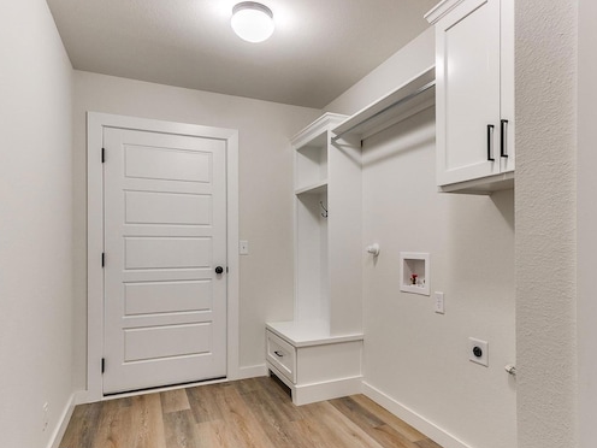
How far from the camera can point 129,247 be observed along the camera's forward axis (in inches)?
124

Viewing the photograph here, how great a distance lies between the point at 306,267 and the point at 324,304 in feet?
1.21

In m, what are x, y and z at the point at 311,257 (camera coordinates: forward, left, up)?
(3.61, -0.13, -0.31)

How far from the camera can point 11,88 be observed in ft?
5.46

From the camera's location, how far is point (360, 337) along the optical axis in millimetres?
2920

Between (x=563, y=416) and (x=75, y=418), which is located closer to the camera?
(x=563, y=416)

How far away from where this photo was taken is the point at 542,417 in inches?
29.5

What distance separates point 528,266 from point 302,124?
312 cm

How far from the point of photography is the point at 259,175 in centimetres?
353

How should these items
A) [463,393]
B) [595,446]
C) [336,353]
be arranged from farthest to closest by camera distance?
[336,353]
[463,393]
[595,446]

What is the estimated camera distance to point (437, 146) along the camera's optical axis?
5.89 ft

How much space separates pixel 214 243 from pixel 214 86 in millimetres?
1278

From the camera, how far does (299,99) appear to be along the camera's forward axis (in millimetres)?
3546

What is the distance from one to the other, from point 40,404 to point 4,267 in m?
0.86

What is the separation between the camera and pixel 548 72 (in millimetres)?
784

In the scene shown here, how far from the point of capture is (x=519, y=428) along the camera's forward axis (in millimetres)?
802

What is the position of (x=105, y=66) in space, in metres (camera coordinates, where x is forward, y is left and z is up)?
(3.03, 1.38, 1.12)

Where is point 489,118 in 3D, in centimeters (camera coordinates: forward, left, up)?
(154, -77, 42)

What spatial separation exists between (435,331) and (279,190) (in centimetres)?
193

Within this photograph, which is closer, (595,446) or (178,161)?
(595,446)

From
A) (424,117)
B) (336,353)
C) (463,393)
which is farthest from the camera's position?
(336,353)

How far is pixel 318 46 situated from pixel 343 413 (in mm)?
2441
